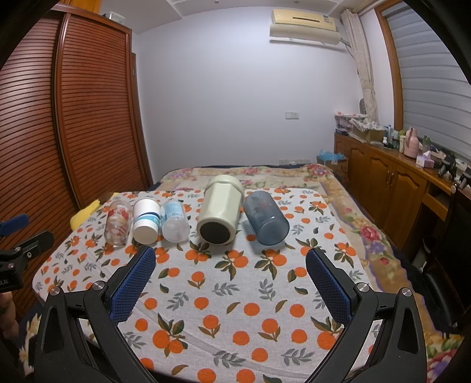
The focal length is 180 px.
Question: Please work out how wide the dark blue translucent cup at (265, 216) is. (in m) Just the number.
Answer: 0.057

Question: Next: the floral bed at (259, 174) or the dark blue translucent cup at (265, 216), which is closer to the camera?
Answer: dark blue translucent cup

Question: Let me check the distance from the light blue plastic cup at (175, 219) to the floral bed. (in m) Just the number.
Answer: 1.135

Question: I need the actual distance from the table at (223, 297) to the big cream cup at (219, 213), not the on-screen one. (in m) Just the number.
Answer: 0.135

